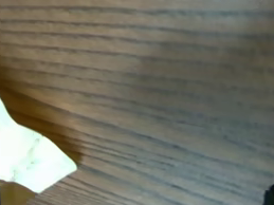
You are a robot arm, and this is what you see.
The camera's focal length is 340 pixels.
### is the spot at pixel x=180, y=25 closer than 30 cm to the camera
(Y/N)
Y.

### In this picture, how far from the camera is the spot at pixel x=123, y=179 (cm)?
It's about 19.2 cm away.

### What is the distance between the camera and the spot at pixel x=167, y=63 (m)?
That's 0.161 m.

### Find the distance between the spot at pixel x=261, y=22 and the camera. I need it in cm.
14.1 cm.

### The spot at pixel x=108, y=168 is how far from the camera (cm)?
19.3 cm.

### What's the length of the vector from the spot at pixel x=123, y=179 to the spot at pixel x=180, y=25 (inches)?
~3.5 in

